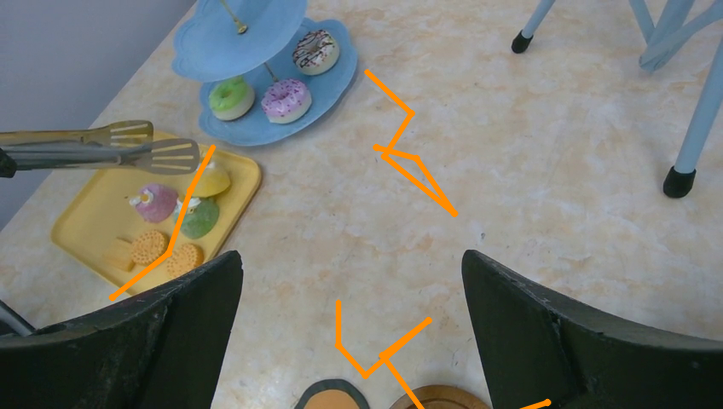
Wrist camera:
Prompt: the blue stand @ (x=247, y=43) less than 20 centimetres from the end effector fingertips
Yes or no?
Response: no

